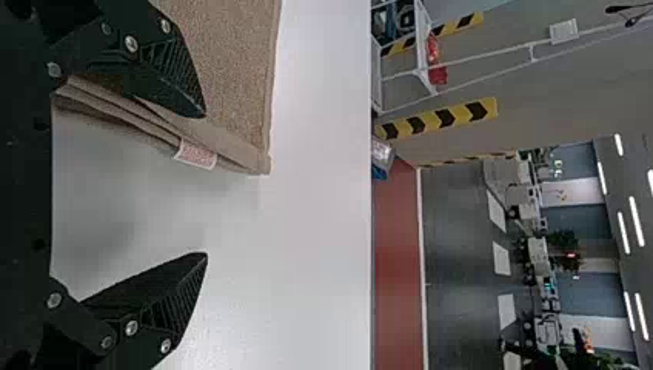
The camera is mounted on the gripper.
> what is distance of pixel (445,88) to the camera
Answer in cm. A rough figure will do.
Pixel (445,88) sits about 206 cm away.
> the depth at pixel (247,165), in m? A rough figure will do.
The camera is 0.23 m from pixel (247,165).
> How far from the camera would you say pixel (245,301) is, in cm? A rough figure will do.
Roughly 24 cm.
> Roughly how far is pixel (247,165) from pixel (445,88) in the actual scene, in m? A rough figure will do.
The distance is about 2.07 m.
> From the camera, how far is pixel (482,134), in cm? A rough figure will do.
I'd say 223 cm.
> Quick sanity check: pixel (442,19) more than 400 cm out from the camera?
no
